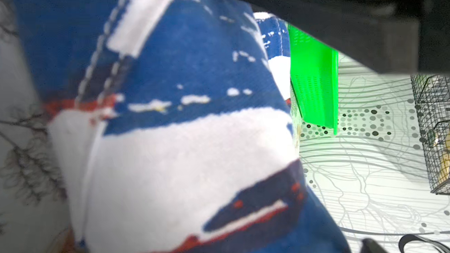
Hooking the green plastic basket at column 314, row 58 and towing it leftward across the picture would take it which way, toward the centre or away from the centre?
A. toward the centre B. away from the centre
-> A. toward the centre
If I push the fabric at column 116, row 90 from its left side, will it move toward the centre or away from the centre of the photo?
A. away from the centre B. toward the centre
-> B. toward the centre
